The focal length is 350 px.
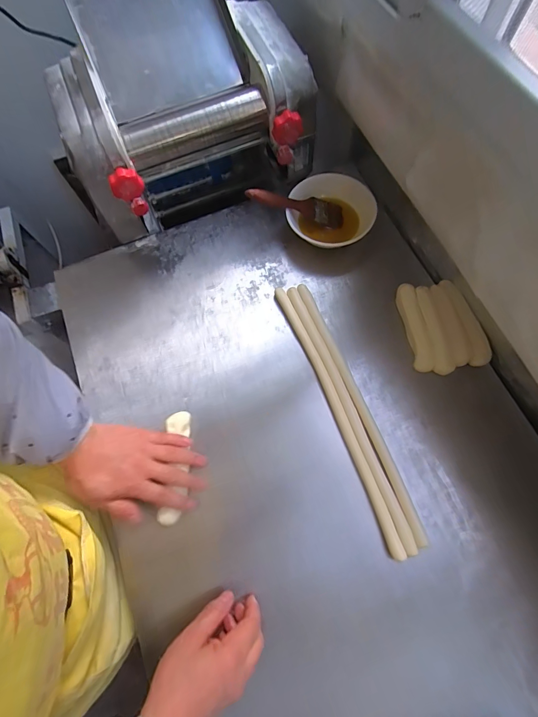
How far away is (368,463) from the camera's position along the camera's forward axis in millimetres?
517

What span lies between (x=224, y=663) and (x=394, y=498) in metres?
0.279

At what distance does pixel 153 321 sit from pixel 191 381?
0.141 metres

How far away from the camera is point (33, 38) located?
0.662m

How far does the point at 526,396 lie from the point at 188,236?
2.009ft

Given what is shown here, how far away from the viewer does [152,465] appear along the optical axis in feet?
1.525

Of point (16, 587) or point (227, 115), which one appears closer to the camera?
point (16, 587)

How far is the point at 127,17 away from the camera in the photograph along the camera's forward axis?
55.7 cm

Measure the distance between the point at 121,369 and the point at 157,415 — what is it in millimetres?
101

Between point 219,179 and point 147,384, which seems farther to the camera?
point 219,179

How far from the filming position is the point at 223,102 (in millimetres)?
523

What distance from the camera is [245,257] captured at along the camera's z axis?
641 millimetres

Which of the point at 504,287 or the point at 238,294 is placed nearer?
the point at 504,287

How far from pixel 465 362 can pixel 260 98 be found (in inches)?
19.94

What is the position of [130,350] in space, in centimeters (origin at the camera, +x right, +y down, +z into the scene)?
(-23.0, -1.4, 58.6)

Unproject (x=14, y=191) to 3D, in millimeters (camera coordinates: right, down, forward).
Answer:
(-848, -557, 1180)

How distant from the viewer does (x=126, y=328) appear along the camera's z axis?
23.87 inches

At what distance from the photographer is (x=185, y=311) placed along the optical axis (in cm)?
61.5

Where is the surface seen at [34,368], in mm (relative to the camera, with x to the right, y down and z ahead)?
(-254, 11, 384)

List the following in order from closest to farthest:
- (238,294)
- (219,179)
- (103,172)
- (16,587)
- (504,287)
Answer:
1. (16,587)
2. (504,287)
3. (103,172)
4. (238,294)
5. (219,179)

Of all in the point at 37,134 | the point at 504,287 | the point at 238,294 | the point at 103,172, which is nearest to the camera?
the point at 504,287

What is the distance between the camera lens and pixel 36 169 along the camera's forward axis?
1106 mm

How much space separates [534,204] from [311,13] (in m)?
0.496
